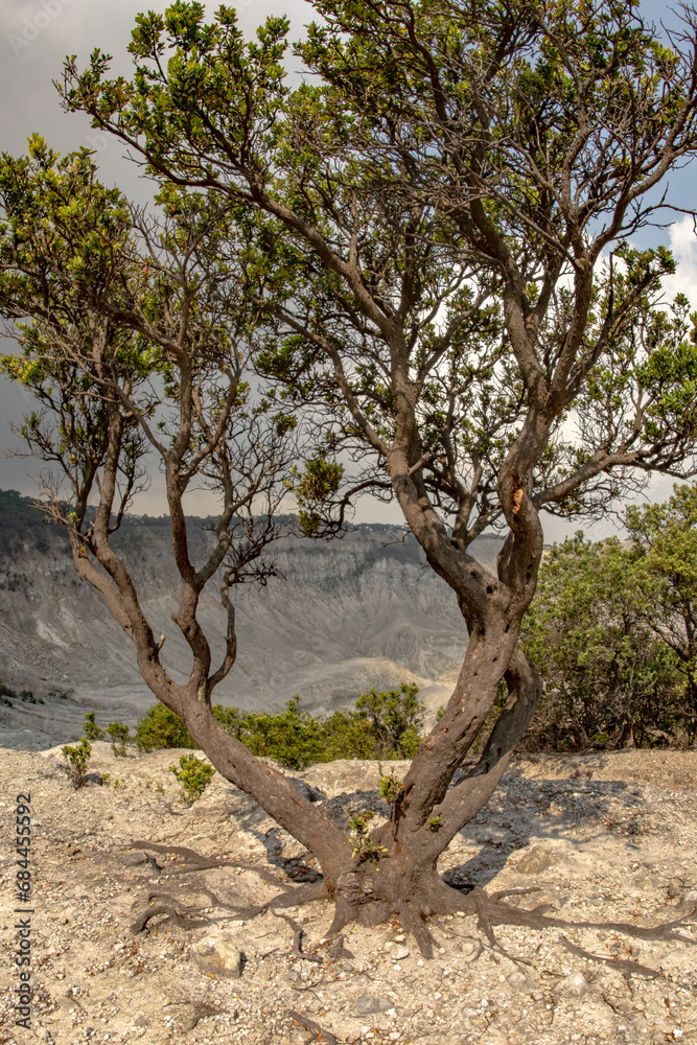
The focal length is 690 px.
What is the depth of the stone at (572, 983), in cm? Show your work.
Edge pixels: (553, 989), (587, 989)
Actual span ≈ 25.1 cm
Span in pixels = 587 - 553 = 34 px
Depth = focal length * actual span / span in pixels = 690 * 25.1 / 34 = 509.4 cm
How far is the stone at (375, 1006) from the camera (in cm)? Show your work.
Edge pixels: (352, 1009), (392, 1002)
Actual span ≈ 30.4 cm
Span in pixels = sqrt((392 - 352)^2 + (1009 - 1002)^2) = 41 px
Depth = focal length * actual span / span in pixels = 690 * 30.4 / 41 = 511.6 cm
